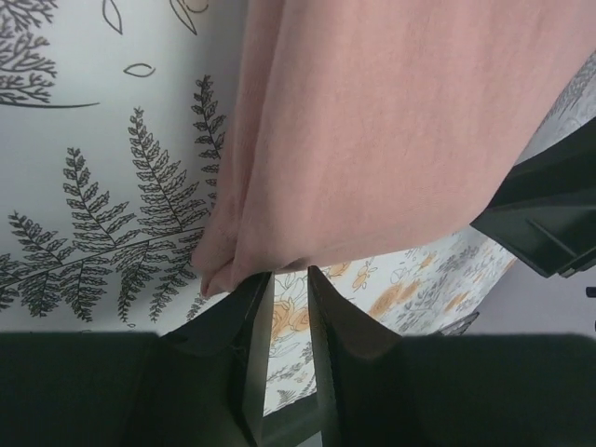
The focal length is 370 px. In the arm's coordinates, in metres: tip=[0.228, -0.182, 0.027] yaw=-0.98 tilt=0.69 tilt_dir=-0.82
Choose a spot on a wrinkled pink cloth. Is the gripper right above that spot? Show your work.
Wrinkled pink cloth: pixel (386, 114)
Spot straight below the gripper: (287, 271)
Error right in the picture ≈ 0.034 m
Error up in the picture ≈ 0.061 m
Picture right, in the arm's axes = (cos(yaw), sin(yaw)) = (cos(-0.98), sin(-0.98)) = (0.557, -0.830)
Picture up, in the arm's axes = (-sin(yaw), cos(yaw)) = (0.830, 0.557)
Move = error right × picture right + error up × picture up = 0.034 × (0.557, -0.830) + 0.061 × (0.830, 0.557) = (0.070, 0.006) m
Target = tip + move = (0.228, -0.182) + (0.070, 0.006) = (0.298, -0.176) m
Distance to move = √(0.070² + 0.006²) = 0.070 m
Lined up (within 0.02 m)? 0.070 ≥ 0.02, so no
